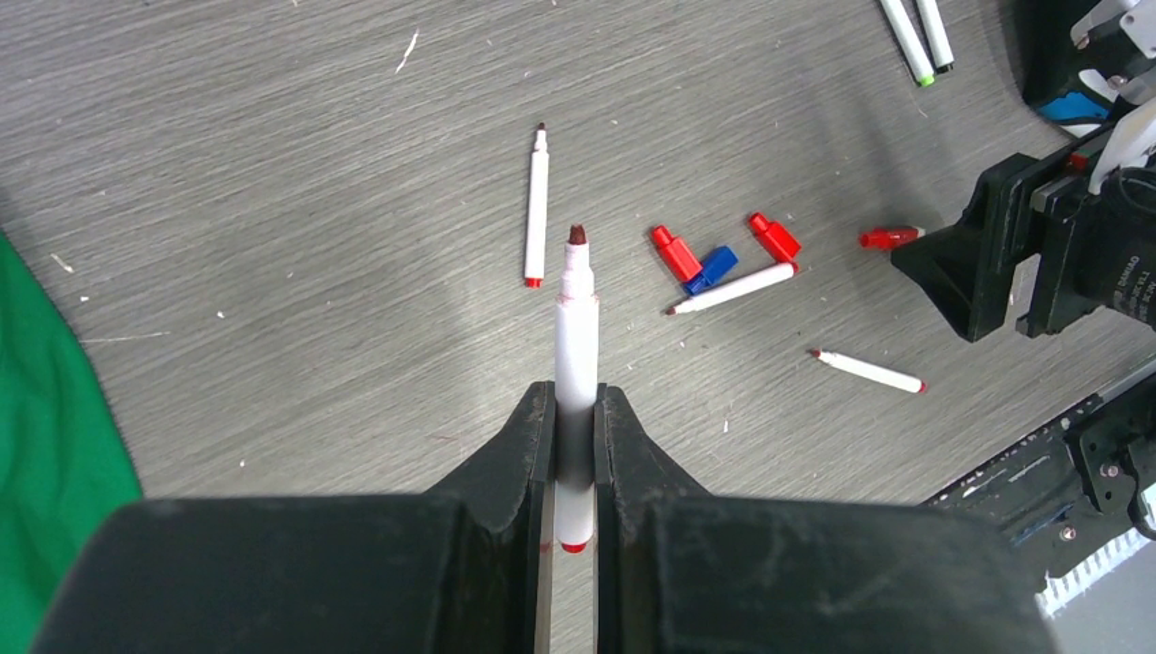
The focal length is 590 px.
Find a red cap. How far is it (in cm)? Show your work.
Position in the image: (772, 235)
Edge pixels: (752, 215), (794, 258)
Apparent size = √((794 - 752)² + (258 - 215)²) = 60 px
True size ≈ 3.5 cm
Distance from the camera = focal length · true size / apparent size = 590 · 3.5 / 60 = 34.4 cm
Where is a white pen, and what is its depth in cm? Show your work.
Position in the image: (540, 160)
Edge pixels: (533, 288), (542, 123)
Apparent size = √((542 - 533)² + (288 - 123)²) = 165 px
True size ≈ 8.8 cm
Distance from the camera = focal length · true size / apparent size = 590 · 8.8 / 165 = 31.5 cm
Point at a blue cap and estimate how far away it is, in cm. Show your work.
Position in the image: (720, 262)
Edge pixels: (689, 293), (731, 251)
Apparent size = √((731 - 689)² + (293 - 251)²) = 59 px
True size ≈ 3.4 cm
Distance from the camera = focal length · true size / apparent size = 590 · 3.4 / 59 = 34.0 cm
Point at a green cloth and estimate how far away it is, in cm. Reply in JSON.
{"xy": [66, 463], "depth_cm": 25.5}
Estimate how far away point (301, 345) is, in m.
0.289
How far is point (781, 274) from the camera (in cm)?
34.7
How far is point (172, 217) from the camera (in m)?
0.272
